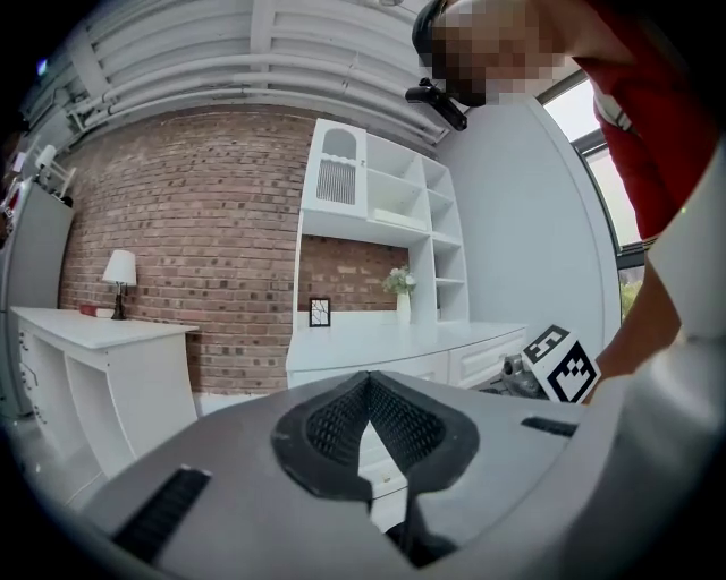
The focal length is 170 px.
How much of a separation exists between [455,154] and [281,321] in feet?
7.077

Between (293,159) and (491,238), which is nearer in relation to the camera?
(293,159)

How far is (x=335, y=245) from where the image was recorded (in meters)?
1.049

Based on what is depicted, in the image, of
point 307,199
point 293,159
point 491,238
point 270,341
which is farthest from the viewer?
point 491,238

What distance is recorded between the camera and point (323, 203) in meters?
0.708

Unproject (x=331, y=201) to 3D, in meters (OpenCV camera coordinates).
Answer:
(-0.151, -0.402, 0.726)

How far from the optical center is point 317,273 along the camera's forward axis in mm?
990

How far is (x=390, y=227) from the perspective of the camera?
0.863 metres

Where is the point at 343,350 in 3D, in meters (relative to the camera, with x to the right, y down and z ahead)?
(-0.056, 0.160, 0.425)

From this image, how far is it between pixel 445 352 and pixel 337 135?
1173 mm

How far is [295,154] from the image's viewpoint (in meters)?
1.003

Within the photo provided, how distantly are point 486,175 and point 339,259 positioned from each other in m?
1.431

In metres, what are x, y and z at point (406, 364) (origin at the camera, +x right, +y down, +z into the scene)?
(0.098, 0.178, 0.378)

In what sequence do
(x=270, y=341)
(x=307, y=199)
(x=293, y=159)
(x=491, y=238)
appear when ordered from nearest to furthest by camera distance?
(x=307, y=199) → (x=270, y=341) → (x=293, y=159) → (x=491, y=238)

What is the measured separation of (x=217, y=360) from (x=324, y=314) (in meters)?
0.675

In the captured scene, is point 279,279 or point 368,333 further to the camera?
point 279,279

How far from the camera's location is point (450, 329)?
0.768 meters

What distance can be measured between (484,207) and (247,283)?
1800 millimetres

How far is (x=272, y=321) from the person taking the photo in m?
0.877

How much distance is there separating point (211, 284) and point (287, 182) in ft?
2.580

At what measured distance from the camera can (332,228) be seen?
2.880 feet

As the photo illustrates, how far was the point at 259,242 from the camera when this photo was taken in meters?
0.884

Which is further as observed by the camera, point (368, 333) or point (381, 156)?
point (381, 156)
